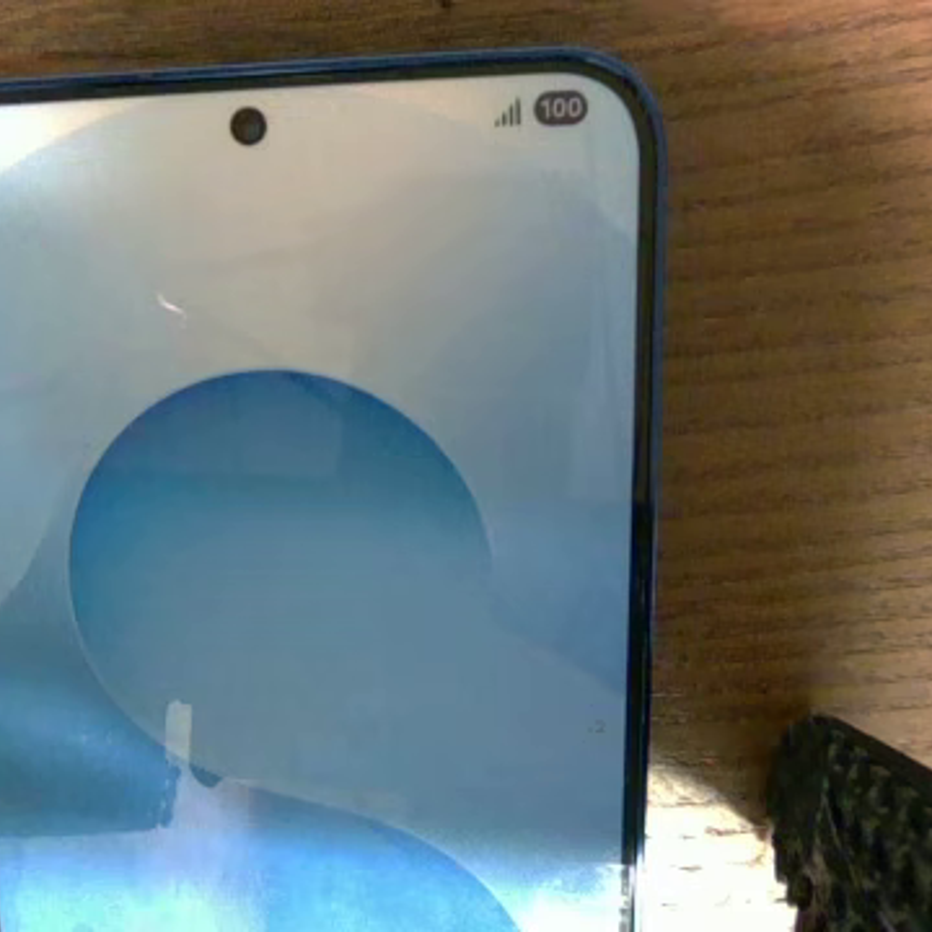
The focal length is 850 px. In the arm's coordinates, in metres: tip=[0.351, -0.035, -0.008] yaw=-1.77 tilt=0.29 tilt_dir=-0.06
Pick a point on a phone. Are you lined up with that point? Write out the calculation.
Phone: at (273, 283)
Going straight down, the gripper lands at: (370, 764)
Offset right in the picture ≈ -0.010 m
Offset up in the picture ≈ 0.053 m
Picture right, in the arm's axes = (cos(yaw), sin(yaw)) = (cos(-1.77), sin(-1.77)) = (-0.198, -0.980)
Picture up, in the arm's axes = (-sin(yaw), cos(yaw)) = (0.980, -0.198)
Move = offset right · picture right + offset up · picture up = -0.010 · (-0.198, -0.980) + 0.053 · (0.980, -0.198) = (0.054, -0.001) m
Goal = tip + move = (0.351, -0.035) + (0.054, -0.001) = (0.405, -0.036) m
Distance to move = √(0.054² + (-0.001)²) = 0.054 m
Lined up (within 0.02 m)? 0.054 ≥ 0.02, so no
